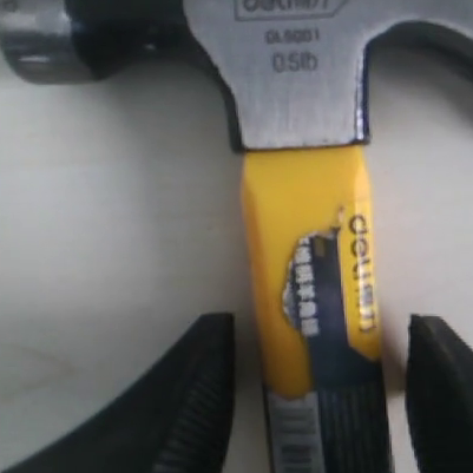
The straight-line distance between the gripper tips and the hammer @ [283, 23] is 6.6 cm.
